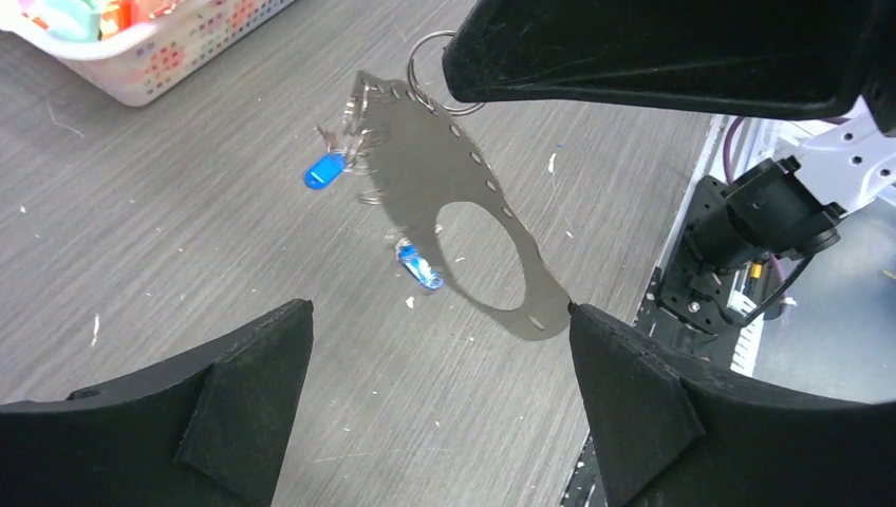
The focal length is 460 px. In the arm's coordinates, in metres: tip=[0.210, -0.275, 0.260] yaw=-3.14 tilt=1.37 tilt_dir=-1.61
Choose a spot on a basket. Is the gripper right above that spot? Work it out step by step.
Basket: at (135, 63)
Where the gripper would land: (379, 422)
Offset right in the picture ≈ -0.224 m
Offset up in the picture ≈ 0.257 m
Picture right, in the arm's axes = (cos(yaw), sin(yaw)) = (cos(-3.14), sin(-3.14)) = (-1.000, -0.002)
Picture up, in the arm's axes = (-sin(yaw), cos(yaw)) = (0.002, -1.000)
Move = offset right × picture right + offset up × picture up = -0.224 × (-1.000, -0.002) + 0.257 × (0.002, -1.000) = (0.225, -0.257) m
Goal = tip + move = (0.210, -0.275) + (0.225, -0.257) = (0.435, -0.532) m
Distance to move = √(0.225² + (-0.257)²) = 0.342 m
Lined up (within 0.02 m)? 0.342 ≥ 0.02, so no
